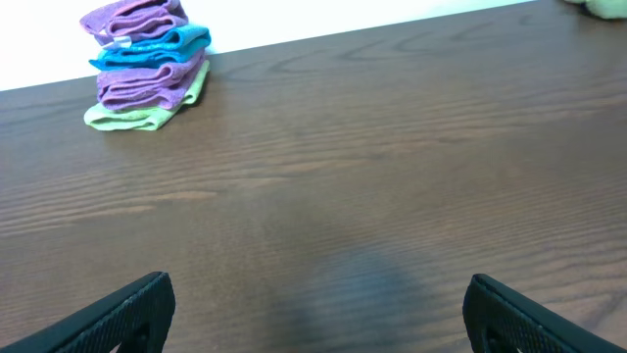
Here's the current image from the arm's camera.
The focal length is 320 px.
### Please give distance of point (14,156) from point (458,116). Give it in m. Format: JSON
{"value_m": 0.548}

### Point (244,314) — depth? Give it in m. Format: JSON
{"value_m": 0.230}

### Which is farther away in this picture, point (254,239) or point (278,119)? Format: JSON
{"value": "point (278,119)"}

### How far is point (254,239) to point (278,119)? Give it in m. Format: JSON
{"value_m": 0.182}

### Where along the depth axis is point (527,244), counting from the camera? Give it in m. Format: JSON
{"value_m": 0.251}

### Using depth, how far is point (244,314) from point (527,244)? Give it in m. Format: JSON
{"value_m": 0.226}

